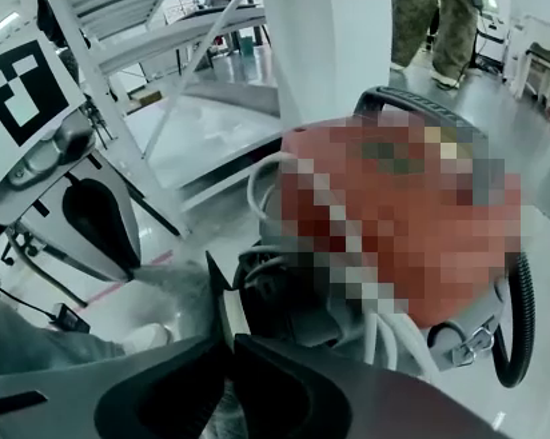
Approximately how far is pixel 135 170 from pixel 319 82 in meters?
0.512

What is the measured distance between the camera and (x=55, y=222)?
90 millimetres

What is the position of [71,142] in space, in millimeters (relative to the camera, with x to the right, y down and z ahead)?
(-134, -57, 91)

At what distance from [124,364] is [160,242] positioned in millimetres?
724

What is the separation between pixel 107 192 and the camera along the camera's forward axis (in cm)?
13.8

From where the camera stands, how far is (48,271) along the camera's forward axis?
1.939 ft

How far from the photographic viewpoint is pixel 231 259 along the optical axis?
1.988 ft

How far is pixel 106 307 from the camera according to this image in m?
0.497

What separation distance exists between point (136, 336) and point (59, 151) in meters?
0.510

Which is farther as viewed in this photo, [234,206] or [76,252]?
[234,206]

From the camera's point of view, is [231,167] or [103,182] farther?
[231,167]

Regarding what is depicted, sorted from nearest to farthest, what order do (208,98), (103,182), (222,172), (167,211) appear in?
(103,182), (167,211), (222,172), (208,98)

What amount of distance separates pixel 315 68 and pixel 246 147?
0.351 meters

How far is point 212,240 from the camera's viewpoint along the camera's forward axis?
65.8 centimetres

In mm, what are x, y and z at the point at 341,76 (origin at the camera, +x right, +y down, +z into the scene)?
(154, -310, 398)

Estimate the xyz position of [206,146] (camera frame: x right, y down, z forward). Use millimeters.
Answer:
(-259, -291, 734)

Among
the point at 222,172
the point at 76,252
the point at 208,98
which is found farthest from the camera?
the point at 208,98

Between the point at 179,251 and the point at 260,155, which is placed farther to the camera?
the point at 260,155

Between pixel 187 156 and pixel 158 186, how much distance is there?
221 mm

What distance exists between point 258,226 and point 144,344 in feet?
1.626

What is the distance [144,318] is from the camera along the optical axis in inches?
19.04

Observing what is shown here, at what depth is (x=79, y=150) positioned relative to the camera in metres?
0.104

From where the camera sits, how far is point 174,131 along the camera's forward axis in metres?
0.902
